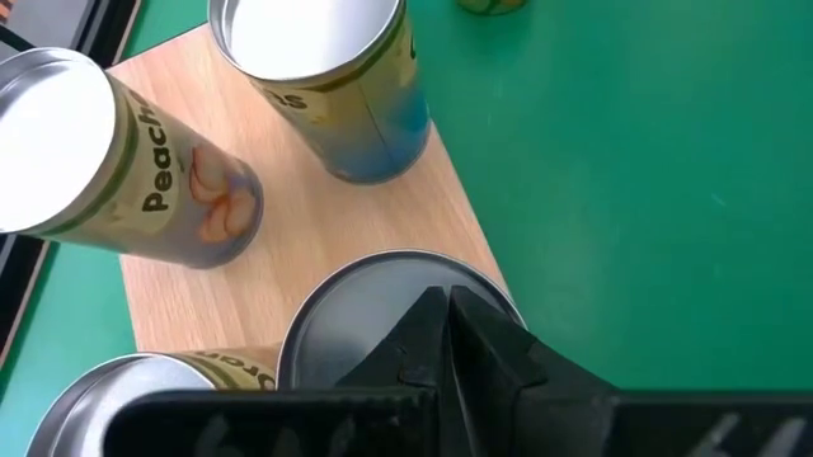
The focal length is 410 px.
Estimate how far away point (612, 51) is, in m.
0.264
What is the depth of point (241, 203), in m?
0.207
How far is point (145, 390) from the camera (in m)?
0.115
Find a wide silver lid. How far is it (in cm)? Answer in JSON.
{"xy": [286, 39], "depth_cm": 13.2}
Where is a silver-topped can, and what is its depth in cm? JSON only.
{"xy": [120, 183], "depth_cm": 14.0}
